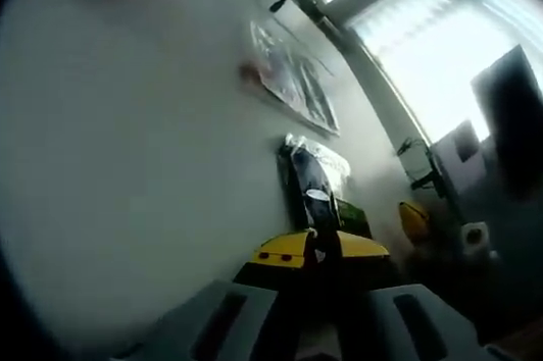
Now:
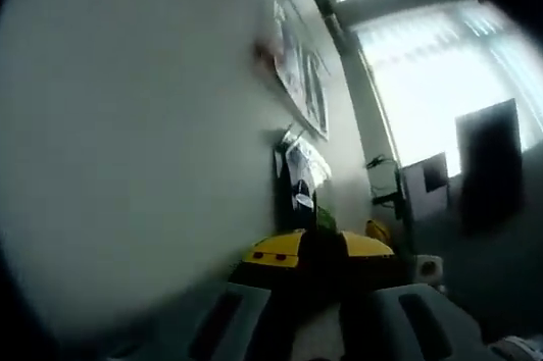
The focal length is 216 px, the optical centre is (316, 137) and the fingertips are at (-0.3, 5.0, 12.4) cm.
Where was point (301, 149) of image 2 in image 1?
[307, 148]
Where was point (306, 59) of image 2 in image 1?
[299, 66]
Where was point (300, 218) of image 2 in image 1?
[317, 213]
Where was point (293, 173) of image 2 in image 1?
[301, 172]
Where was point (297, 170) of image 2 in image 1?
[306, 169]
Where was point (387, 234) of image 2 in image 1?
[423, 213]
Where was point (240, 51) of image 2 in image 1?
[226, 76]
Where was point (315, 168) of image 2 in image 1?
[328, 164]
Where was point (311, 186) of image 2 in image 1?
[324, 180]
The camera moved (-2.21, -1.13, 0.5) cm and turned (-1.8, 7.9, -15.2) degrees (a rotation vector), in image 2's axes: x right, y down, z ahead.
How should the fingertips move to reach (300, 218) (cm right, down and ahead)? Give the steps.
In image 1: (317, 213)
Lens distortion: small
Corrected for the turn = (317, 213) rotated by (1.8, -7.9, 15.2) degrees = (268, 200)
Parallax in x = 268 − 300 = -32 px
Pixels from centre = 268 − 316 = -48 px
Depth = (focal length × move right − pixels from centre × move ahead) ÷ parallax = (216 × (-2.21) − (-48) × 0.5) ÷ (-32) = (-477.36 − (-24)) ÷ (-32) = -453.36 ÷ (-32) = 14.2 cm
Right of the camera ≈ -1.1 cm
Down from the camera ≈ 5.7 cm
From the fingertips = (right, down, depth) − fingertips = (-1.1, 5.7, 14.2) − (-0.3, 5.0, 12.4) = (-0.8, 0.7, 1.8) cm
Would the fingertips close on that exact spot? no
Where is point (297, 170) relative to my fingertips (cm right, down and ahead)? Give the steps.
In image 1: (306, 169)
Lens distortion: small
Corrected for the turn = (306, 169) rotated by (1.8, -7.9, 15.2) degrees = (269, 155)
Parallax in x = 269 − 297 = -28 px
Pixels from centre = 269 − 316 = -47 px
Depth = (focal length × move right − pixels from centre × move ahead) ÷ parallax = (216 × (-2.21) − (-47) × 0.5) ÷ (-28) = (-477.36 − (-23.5)) ÷ (-28) = -453.86 ÷ (-28) = 16.2 cm
Right of the camera = (x − centre x) × depth ÷ focal length = (297 − 316) × 16.2 ÷ 216 = -1.4 cm
Down from the camera = (y − centre y) × depth ÷ focal length = (170 − 137) × 16.2 ÷ 216 = 2.5 cm
From the fingertips = (right, down, depth) − fingertips = (-1.4, 2.5, 16.2) − (-0.3, 5.0, 12.4) = (-1.1, -2.5, 3.8) cm
Would the fingertips close on that exact spot? no
